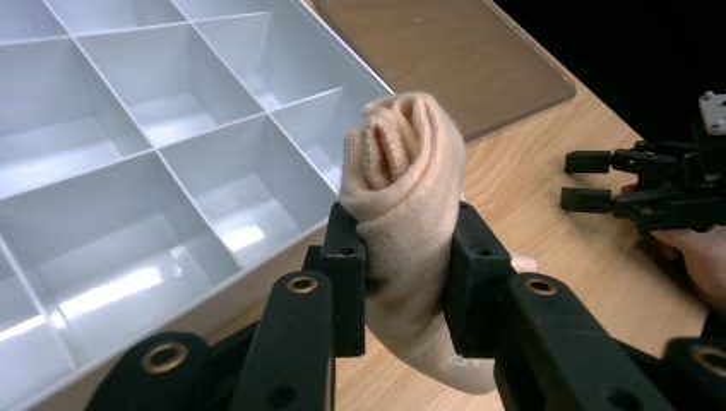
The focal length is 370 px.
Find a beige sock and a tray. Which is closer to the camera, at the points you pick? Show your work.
Beige sock: at (404, 161), depth ≈ 8.4 cm
Tray: at (182, 103), depth ≈ 25.2 cm
Comparison: 8.4 < 25.2
Answer: beige sock
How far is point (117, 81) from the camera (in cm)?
21.5
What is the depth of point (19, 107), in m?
0.19
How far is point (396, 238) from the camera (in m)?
0.08
